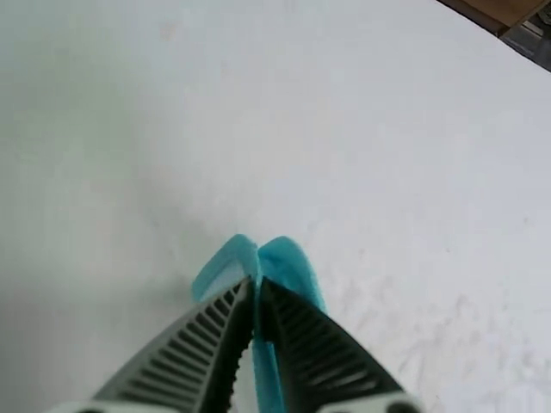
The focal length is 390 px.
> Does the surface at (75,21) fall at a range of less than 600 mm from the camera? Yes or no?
yes
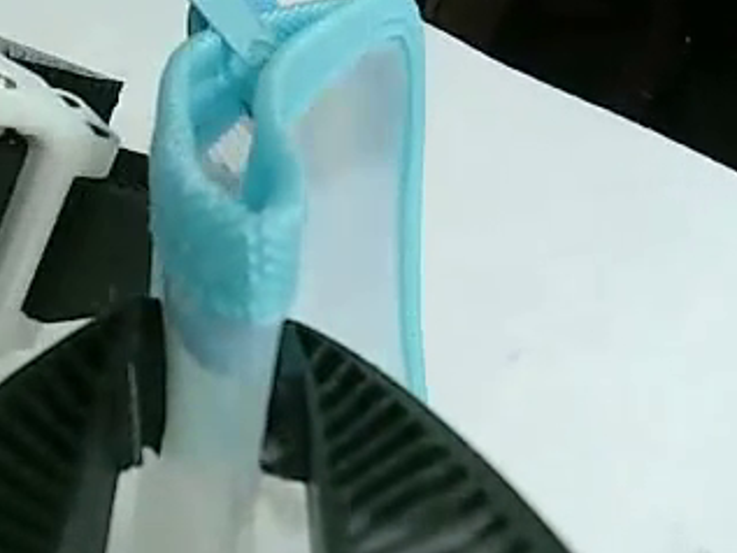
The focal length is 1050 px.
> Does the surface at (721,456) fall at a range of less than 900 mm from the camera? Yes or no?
yes
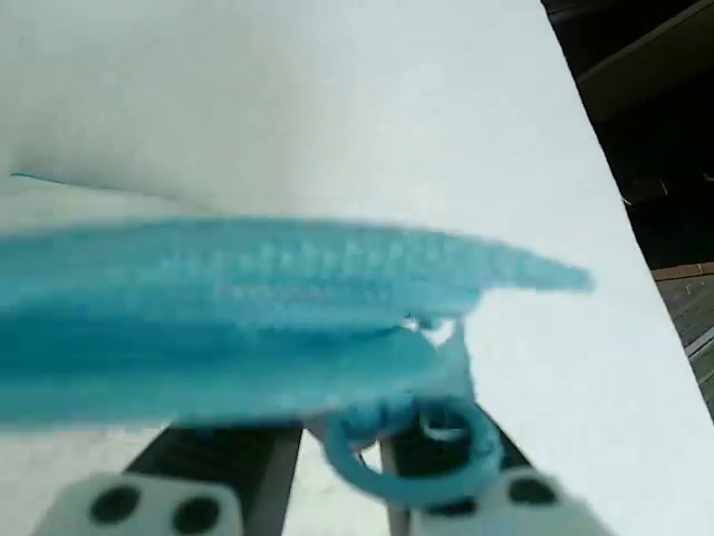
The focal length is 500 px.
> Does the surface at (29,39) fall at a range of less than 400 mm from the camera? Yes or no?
yes
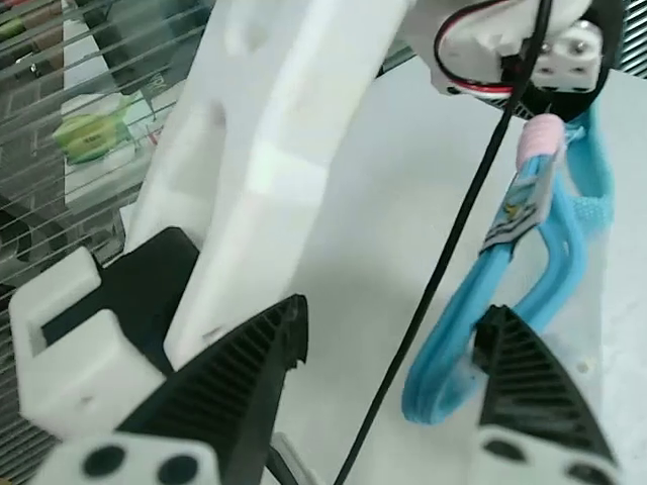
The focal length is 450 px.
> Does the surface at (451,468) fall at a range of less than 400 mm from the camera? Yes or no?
yes
